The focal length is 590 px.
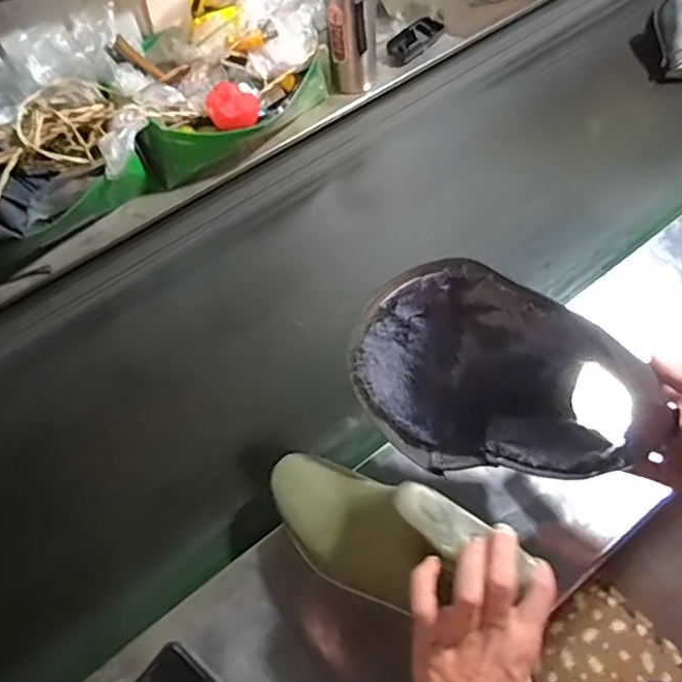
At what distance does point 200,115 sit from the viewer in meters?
0.864

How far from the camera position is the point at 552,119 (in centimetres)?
106.8

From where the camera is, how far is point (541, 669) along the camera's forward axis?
1.263 m

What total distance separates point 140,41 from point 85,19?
108mm

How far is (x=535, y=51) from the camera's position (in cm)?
106.2

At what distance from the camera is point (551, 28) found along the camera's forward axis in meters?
1.069

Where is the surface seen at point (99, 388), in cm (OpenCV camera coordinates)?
(-34.0, 6.6, 83.2)

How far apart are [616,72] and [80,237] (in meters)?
0.947

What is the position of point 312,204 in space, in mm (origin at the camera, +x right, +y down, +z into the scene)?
(-51, -243, 1033)

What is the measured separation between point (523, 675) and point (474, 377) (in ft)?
0.784

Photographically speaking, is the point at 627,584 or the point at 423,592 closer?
the point at 423,592

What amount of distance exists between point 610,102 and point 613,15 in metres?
0.175

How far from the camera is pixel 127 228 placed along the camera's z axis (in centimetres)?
85.5

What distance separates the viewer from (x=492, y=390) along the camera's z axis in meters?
0.558

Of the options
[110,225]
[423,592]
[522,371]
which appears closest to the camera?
[423,592]

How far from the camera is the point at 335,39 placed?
90.1 cm

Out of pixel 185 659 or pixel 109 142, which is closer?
pixel 185 659

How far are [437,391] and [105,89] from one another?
0.636 metres

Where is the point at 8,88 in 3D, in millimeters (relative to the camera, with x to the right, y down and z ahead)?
(-473, -360, 814)

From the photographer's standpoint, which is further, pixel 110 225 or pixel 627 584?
pixel 627 584

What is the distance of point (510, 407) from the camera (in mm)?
553

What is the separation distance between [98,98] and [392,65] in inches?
19.71

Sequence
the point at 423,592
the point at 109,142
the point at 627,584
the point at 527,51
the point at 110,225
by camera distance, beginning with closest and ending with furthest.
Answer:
the point at 423,592 < the point at 109,142 < the point at 110,225 < the point at 527,51 < the point at 627,584
